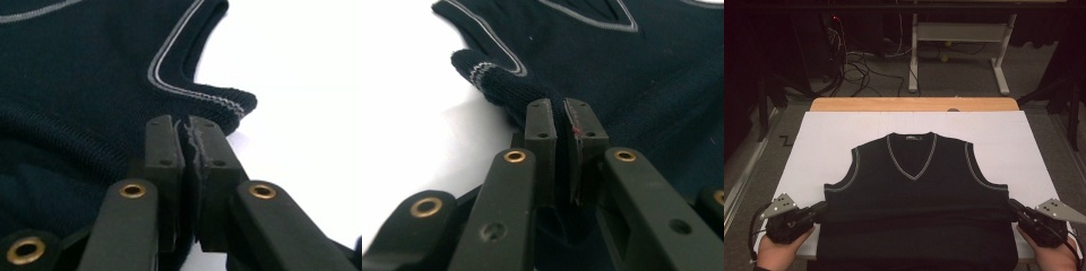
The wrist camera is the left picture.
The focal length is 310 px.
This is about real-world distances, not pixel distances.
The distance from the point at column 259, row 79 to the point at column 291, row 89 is 1 inch.
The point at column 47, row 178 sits 6 inches from the camera.
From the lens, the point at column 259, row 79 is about 9 inches away.
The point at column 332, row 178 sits 7 inches from the camera.
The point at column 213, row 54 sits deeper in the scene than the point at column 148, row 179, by 7 inches.
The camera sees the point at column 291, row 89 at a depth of 9 inches.
